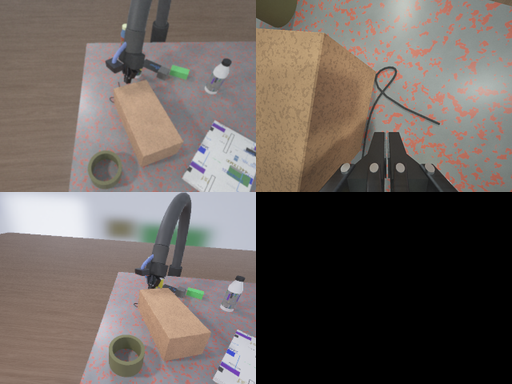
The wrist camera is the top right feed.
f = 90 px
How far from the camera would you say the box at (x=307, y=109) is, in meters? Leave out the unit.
0.052

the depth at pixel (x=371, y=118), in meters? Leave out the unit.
0.137

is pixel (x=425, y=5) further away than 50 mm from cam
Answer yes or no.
Yes.

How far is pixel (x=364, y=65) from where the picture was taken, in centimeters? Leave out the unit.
9.8

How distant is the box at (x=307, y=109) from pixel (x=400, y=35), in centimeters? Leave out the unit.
13.5

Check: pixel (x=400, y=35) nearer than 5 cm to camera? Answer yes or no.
No.

